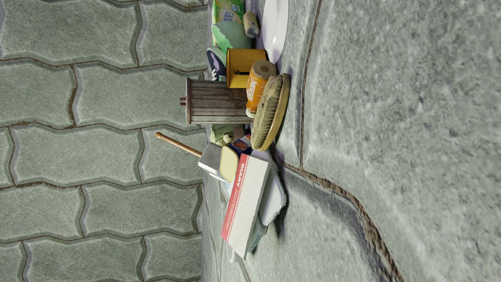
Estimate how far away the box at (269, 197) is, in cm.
81.7
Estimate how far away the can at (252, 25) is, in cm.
99.0
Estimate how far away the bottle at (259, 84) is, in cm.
84.7
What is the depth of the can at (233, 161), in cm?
94.5
